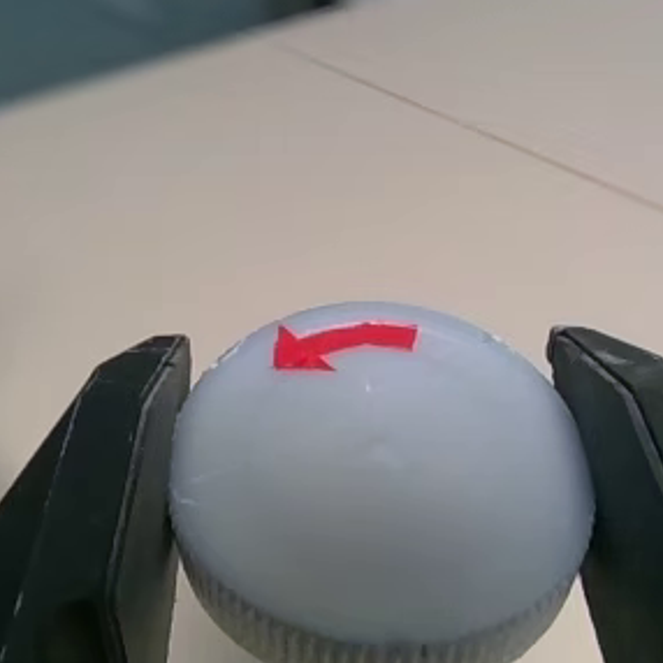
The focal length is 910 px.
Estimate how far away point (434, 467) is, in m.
0.103
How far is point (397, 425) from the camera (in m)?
0.107
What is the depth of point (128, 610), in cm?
8.5
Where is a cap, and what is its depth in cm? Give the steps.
Location: (381, 483)
Endpoints: (170, 498), (592, 498)
Size in the image = 592 - 170 = 422 px
Actual size ~ 4.9 cm
Depth = focal length * actual size / size in the image = 910 * 4.9 / 422 = 10.6 cm
